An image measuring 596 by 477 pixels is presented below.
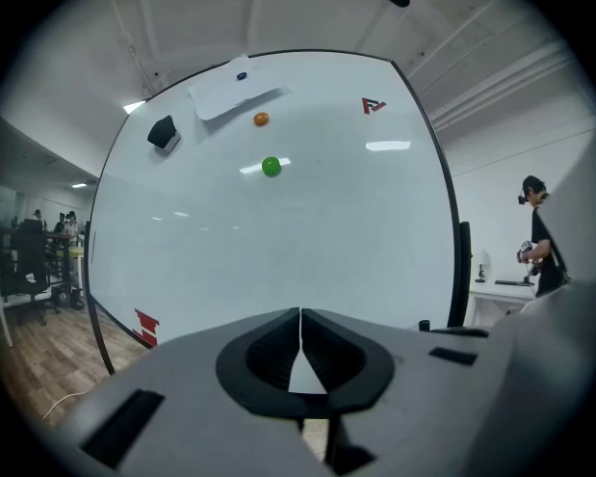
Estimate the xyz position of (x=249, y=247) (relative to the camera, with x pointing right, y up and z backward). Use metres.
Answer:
(-0.073, -0.013, -0.216)

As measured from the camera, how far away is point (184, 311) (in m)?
0.216

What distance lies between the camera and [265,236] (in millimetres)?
215

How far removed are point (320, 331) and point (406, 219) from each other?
0.716 ft

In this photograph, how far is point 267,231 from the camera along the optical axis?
216 millimetres

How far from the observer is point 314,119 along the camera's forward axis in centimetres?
22.9

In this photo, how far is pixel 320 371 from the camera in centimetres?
8.0

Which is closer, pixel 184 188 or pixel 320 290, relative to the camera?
pixel 320 290

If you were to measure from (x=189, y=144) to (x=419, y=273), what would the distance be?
51.7 cm

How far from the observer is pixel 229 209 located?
0.225m

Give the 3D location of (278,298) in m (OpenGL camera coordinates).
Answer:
(-0.029, -0.088, -0.206)

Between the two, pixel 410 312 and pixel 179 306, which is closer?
pixel 410 312

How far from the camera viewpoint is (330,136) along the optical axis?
223 millimetres

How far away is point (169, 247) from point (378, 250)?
1.209 feet

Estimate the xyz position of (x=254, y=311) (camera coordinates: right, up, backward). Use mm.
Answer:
(-67, -113, -206)

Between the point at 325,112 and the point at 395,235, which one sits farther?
the point at 325,112

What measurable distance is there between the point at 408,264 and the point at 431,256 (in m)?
0.050

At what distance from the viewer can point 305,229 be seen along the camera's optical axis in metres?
0.211

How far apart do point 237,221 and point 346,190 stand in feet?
0.581

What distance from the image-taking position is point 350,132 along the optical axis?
22.1 cm

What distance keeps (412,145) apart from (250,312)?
1.380ft
